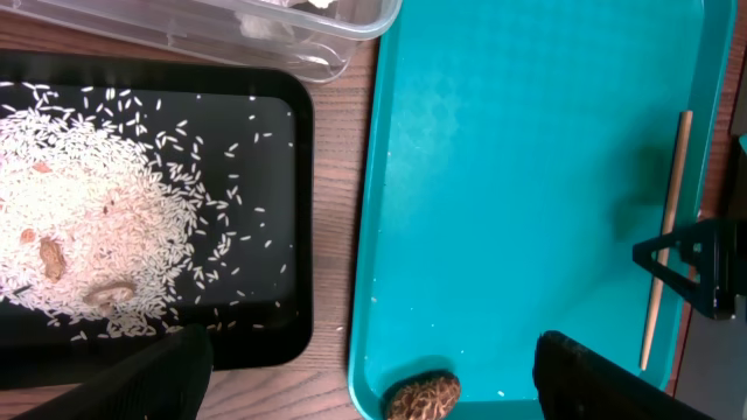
how far is the teal tray near [535, 89] off the gripper line vertically in the hand cam
Measure in mm. Number only. Count down as positive.
Answer: -26
how about the black tray near [42, 361], up or down from the gripper axis in the gripper cam?
Answer: down
fingers to the brown food scrap near [50, 252] how far
Measure in mm. Number only.
Answer: 247
How should I move, left or right, to get my gripper in line with the black tray near [42, 361]?
Answer: left
Where does the teal tray near [535, 89] sit, left or right, with respect to the gripper?
Answer: right
Is the black tray near [42, 361] beyond where the jaws end up after a 50 millimeters advance along their pointing direction? (Y/N)
Answer: Y
